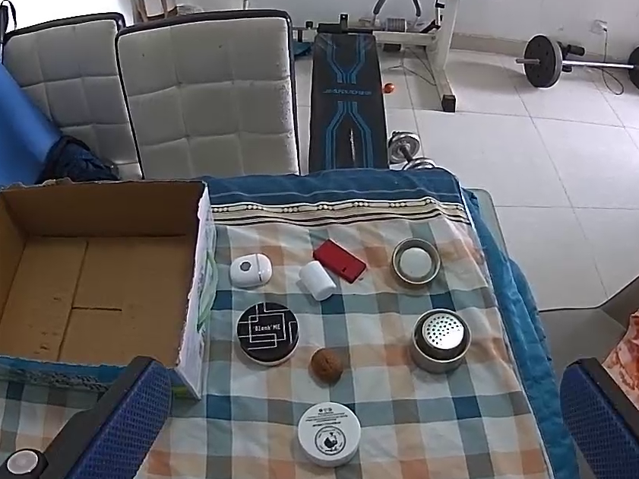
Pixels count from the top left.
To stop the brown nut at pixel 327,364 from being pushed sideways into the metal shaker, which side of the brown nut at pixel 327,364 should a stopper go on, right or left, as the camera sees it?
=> right
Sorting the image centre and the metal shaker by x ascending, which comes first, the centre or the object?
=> the centre
